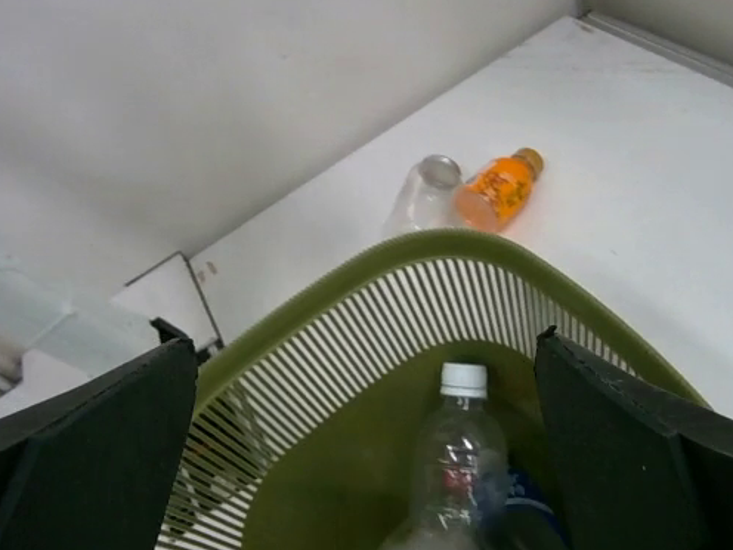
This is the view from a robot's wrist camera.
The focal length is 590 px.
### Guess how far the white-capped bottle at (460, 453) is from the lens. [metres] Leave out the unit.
0.375

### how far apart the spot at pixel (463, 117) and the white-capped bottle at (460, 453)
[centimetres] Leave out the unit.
57.6

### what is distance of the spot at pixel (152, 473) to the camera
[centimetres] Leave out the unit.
12.2

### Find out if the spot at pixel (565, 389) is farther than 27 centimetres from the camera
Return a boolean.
false

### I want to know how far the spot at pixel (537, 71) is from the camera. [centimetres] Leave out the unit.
83.6

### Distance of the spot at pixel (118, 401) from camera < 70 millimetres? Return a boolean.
false

